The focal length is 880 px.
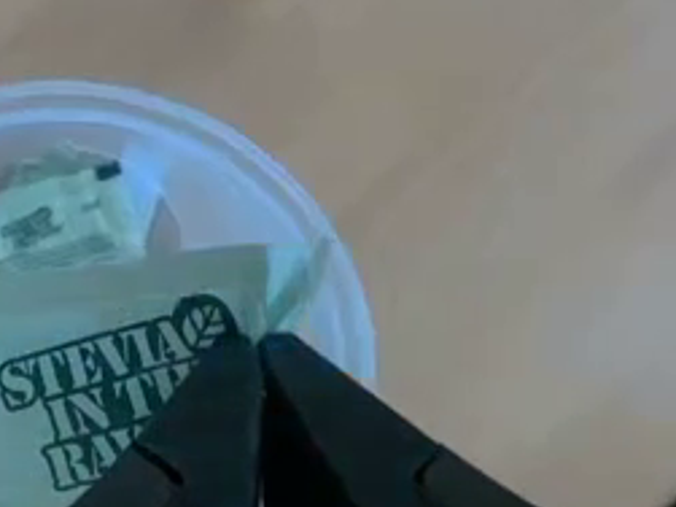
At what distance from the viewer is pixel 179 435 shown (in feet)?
0.246

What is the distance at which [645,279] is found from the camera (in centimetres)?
27.6

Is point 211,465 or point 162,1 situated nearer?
point 211,465

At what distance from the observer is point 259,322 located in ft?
0.357

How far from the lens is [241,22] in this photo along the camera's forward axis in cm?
21.8

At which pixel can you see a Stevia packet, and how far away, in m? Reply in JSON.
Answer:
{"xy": [57, 411], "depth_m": 0.107}

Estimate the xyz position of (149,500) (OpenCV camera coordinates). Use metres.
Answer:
(-0.014, 0.018, 0.063)

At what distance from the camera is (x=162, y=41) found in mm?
213

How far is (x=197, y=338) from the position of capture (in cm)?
10.8

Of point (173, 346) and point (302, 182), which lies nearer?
point (173, 346)

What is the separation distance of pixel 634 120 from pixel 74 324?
196mm

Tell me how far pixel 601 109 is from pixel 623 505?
12.5 cm

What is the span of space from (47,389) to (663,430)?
0.231 m

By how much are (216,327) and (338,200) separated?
0.438 feet

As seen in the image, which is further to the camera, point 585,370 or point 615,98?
point 585,370

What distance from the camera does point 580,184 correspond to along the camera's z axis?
0.855 ft

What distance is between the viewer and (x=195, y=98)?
0.219 m

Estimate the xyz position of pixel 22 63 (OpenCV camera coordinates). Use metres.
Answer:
(-0.077, -0.047, 0.203)
